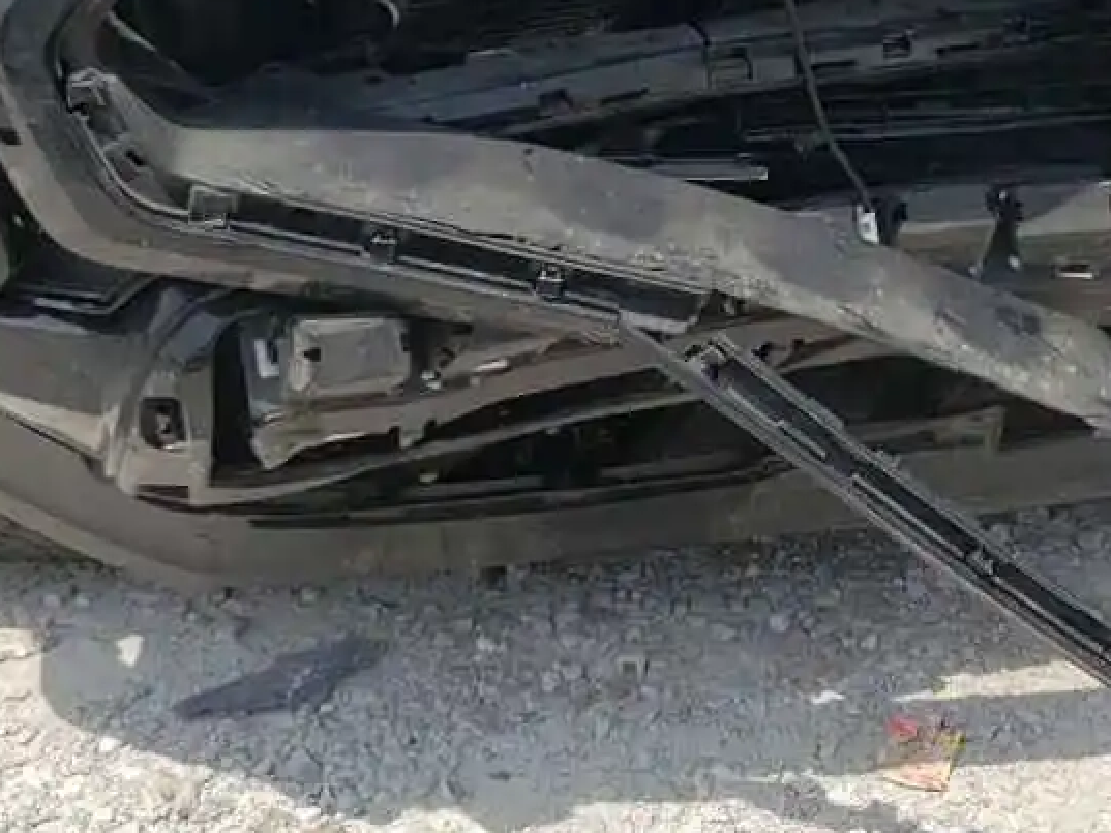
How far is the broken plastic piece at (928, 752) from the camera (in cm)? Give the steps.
Edges: (881, 752), (962, 752)
Actual span ≈ 9.6 cm
Span in the image = 962 - 881 = 81 px
Focal length ≈ 2050 px
Distance from the camera = focal length × actual span / span in the image = 2050 × 9.6 / 81 = 243.0 cm
